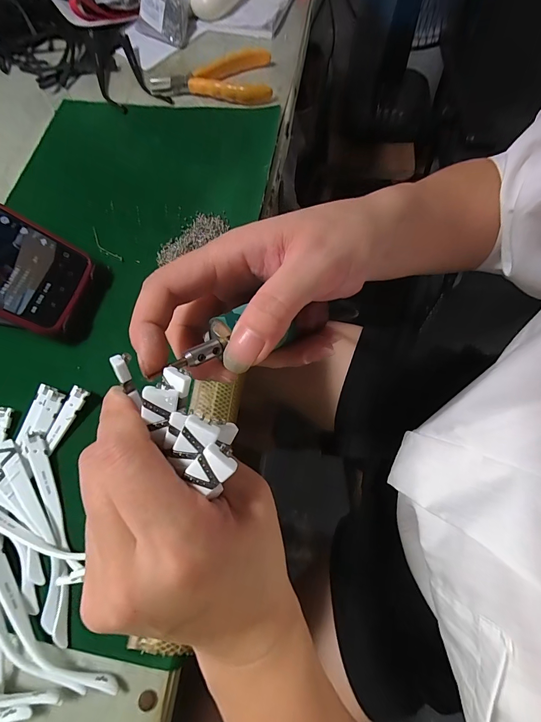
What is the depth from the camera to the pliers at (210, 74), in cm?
41.1
